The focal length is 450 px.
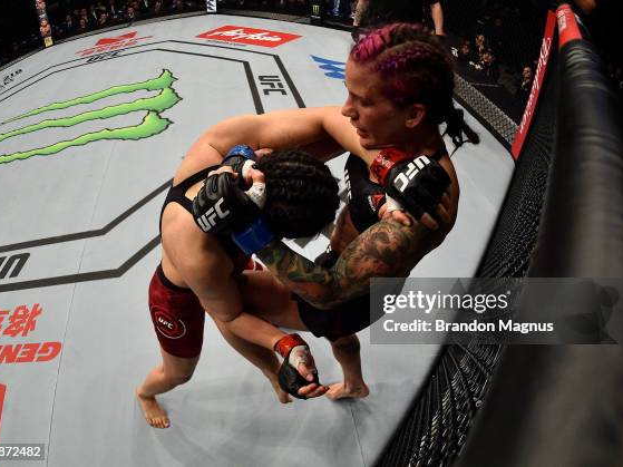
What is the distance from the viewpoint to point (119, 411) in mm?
2088

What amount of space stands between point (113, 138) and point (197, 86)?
4.59 ft

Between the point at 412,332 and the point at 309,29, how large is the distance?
658 centimetres

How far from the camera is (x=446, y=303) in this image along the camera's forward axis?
2.49m

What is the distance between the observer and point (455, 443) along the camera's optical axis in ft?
3.33

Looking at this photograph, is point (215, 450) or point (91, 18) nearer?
point (215, 450)

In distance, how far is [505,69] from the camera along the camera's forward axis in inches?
211

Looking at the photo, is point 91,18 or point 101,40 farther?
point 91,18

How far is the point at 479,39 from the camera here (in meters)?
5.59

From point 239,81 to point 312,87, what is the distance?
3.09 ft

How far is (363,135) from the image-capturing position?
4.40 feet

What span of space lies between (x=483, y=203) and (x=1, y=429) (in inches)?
123

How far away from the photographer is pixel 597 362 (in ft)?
1.73

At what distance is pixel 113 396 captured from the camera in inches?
84.7

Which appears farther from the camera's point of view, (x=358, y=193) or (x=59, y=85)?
(x=59, y=85)

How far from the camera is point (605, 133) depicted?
1.05m

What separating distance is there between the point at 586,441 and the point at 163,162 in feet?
12.9

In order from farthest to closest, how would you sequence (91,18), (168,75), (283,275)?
(91,18) > (168,75) > (283,275)

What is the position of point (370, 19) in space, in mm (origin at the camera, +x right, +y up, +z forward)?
(488, 1768, 3740)

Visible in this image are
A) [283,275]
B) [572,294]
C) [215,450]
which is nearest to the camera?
[572,294]

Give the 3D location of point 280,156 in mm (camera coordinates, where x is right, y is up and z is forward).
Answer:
(-81, 200, 1175)

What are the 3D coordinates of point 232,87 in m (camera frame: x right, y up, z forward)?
(-0.93, 1.71, 5.29)

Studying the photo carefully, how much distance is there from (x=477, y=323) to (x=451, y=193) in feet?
3.53
